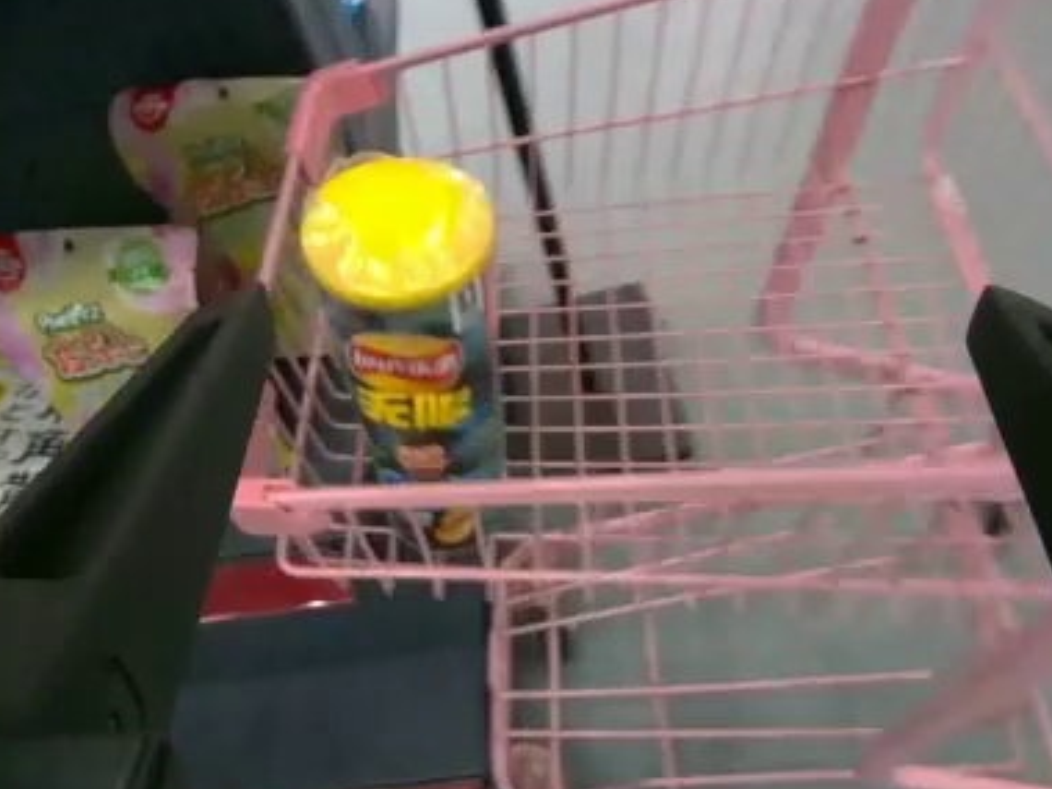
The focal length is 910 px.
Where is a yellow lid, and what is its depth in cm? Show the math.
Position in the image: (400, 217)
Opposite edges: (300, 233), (494, 233)
Apparent size = 494 - 300 = 194 px
Actual size ~ 6.8 cm
Distance = focal length * actual size / apparent size = 910 * 6.8 / 194 = 31.9 cm
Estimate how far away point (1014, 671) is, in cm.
41.2
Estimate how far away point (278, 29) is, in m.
0.615
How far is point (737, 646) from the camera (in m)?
0.971
